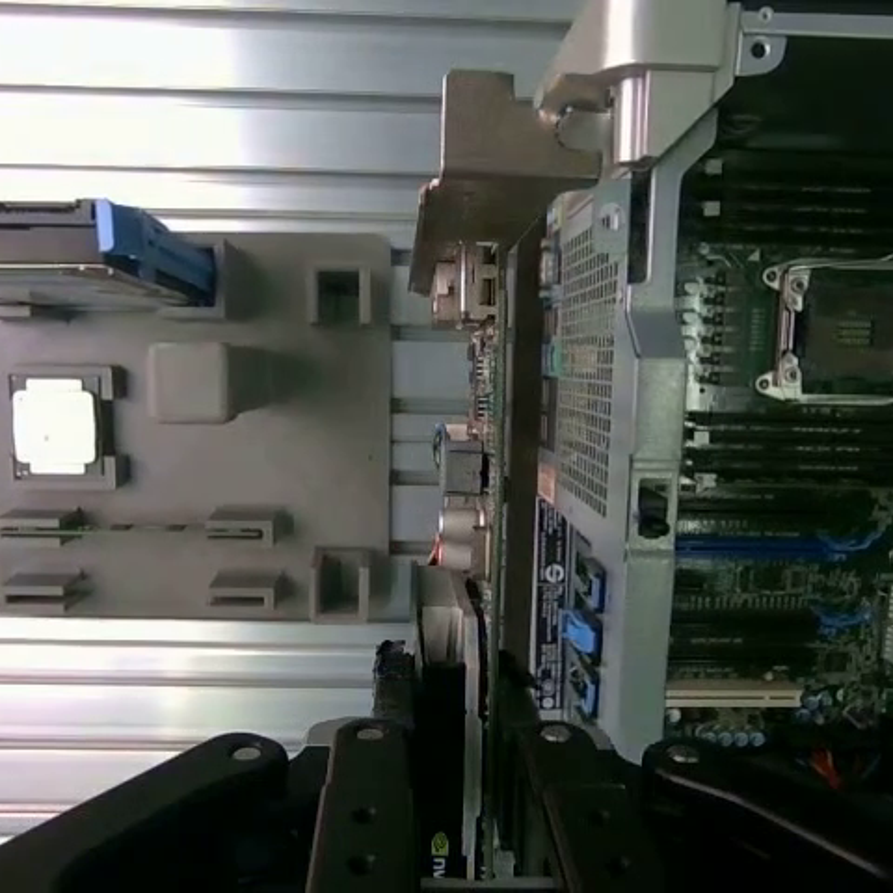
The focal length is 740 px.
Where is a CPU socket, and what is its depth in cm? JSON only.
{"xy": [853, 317], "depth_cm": 38.2}
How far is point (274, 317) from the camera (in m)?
0.39
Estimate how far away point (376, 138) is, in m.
0.39
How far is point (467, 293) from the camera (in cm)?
13.7
